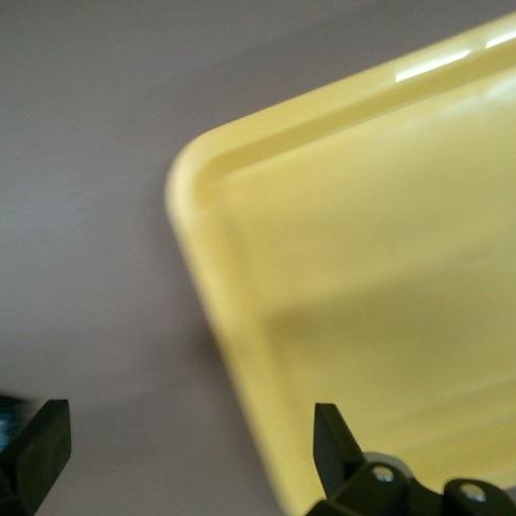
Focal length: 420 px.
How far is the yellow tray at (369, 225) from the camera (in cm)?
25.6
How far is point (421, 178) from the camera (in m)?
0.260
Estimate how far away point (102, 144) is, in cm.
26.1
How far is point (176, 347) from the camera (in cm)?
27.6
